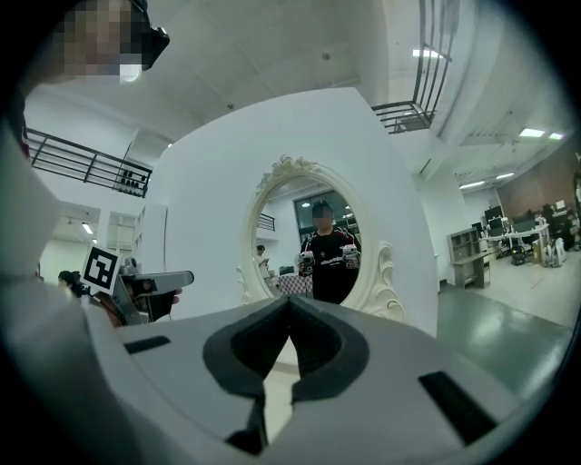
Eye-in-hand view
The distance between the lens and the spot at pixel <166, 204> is 1.250 metres.
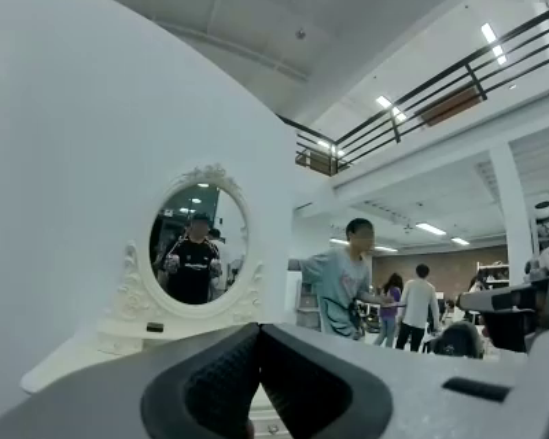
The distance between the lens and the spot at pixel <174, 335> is 0.685 metres.
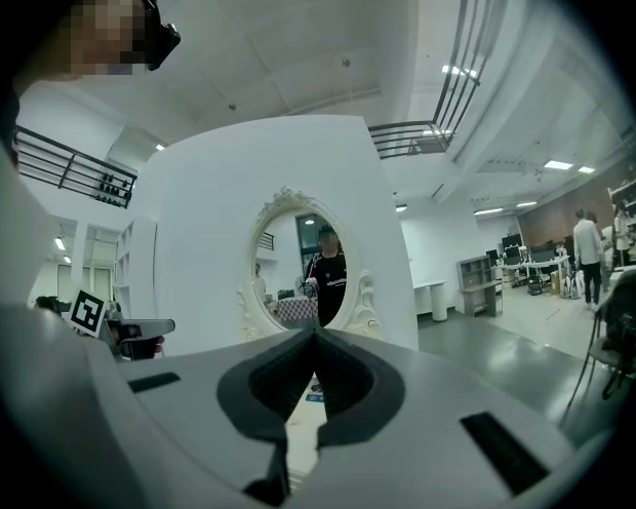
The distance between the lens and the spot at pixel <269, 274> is 0.712 metres.
